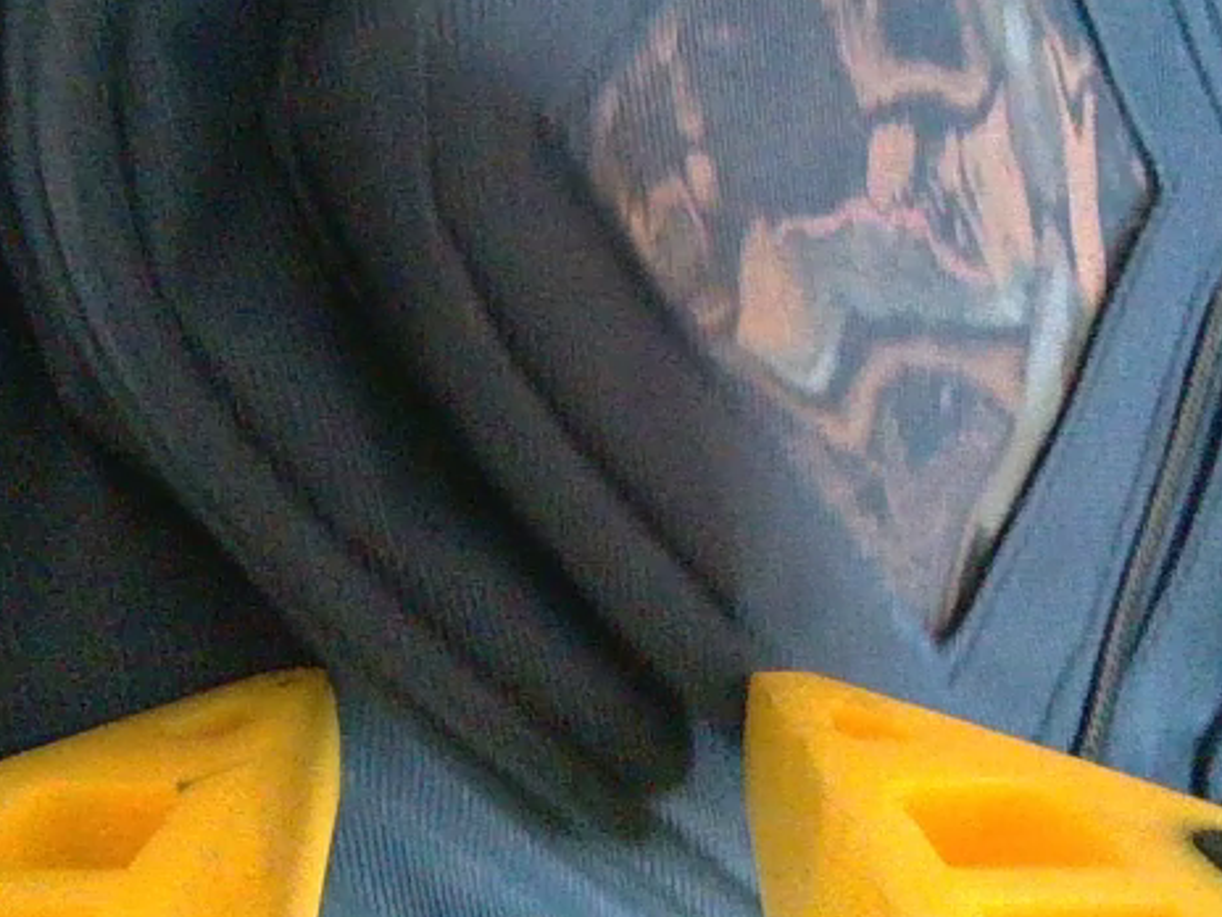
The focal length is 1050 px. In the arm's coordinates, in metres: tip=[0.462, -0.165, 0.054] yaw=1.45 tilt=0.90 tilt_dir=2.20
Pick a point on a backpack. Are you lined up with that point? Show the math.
Backpack: pixel (322, 151)
Going straight down, the gripper lands at: (539, 720)
Error right in the image ≈ -0.024 m
Error up in the image ≈ 0.047 m
Image right, in the arm's axes = (cos(yaw), sin(yaw)) = (cos(1.45), sin(1.45)) = (0.121, 0.993)
Image up, in the arm's axes = (-sin(yaw), cos(yaw)) = (-0.993, 0.121)
Move = error right · image right + error up · image up = -0.024 · (0.121, 0.993) + 0.047 · (-0.993, 0.121) = (-0.050, -0.018) m
New position = tip + move = (0.462, -0.165) + (-0.050, -0.018) = (0.412, -0.183) m
Length of the move = √((-0.050)² + (-0.018)²) = 0.053 m
Lined up (within 0.02 m)? 0.053 ≥ 0.02, so no
